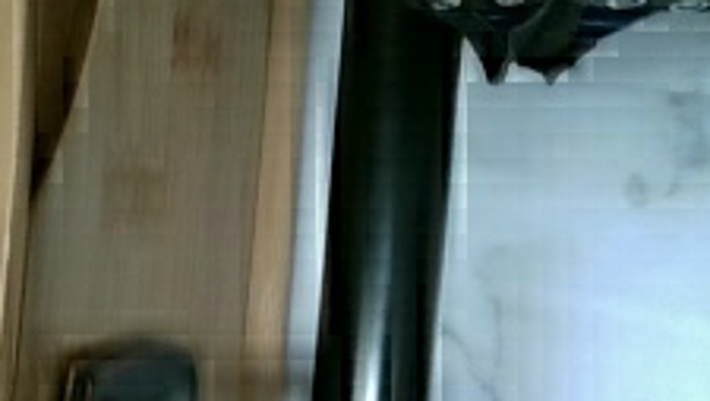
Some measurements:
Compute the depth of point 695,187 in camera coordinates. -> ~228 millimeters
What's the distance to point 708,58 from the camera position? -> ~230 millimeters
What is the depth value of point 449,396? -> ~240 millimeters
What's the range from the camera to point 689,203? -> ~228 millimeters
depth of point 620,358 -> ~230 millimeters
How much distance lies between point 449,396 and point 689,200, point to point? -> ~73 millimeters
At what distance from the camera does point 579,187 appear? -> ~235 millimeters
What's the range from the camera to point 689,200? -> ~228 millimeters
